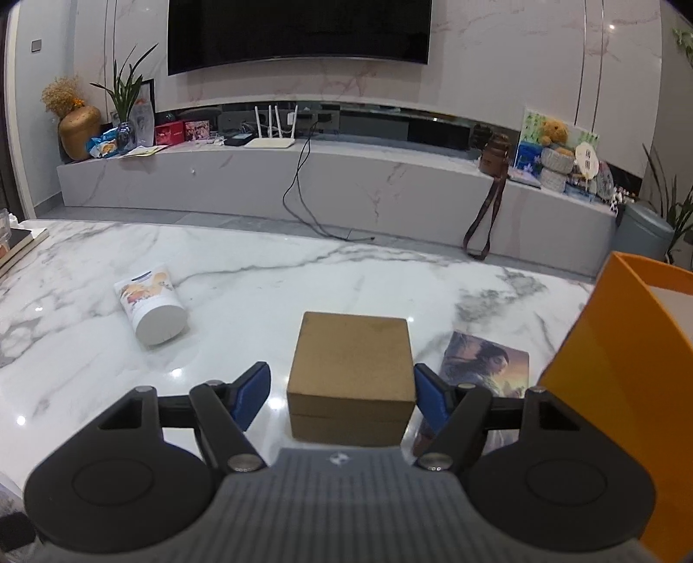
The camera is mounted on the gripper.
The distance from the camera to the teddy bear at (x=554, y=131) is 0.97 m.
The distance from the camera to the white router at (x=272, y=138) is 1.26 m.
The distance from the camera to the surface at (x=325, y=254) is 0.32 m.
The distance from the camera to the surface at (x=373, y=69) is 1.11 m.
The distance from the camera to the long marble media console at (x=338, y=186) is 1.19 m.
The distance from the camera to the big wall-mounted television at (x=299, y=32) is 0.98 m.
